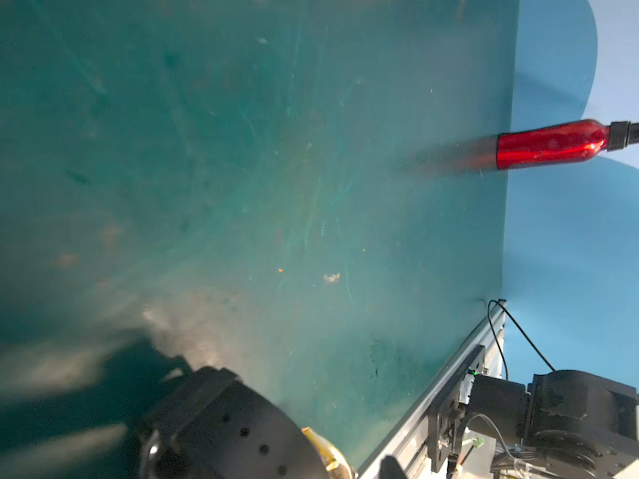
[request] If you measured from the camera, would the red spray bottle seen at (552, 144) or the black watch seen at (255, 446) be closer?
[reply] The black watch
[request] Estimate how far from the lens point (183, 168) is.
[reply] About 10.1 cm
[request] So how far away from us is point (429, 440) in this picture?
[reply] About 29.5 cm
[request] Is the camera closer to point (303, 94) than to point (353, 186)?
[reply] Yes
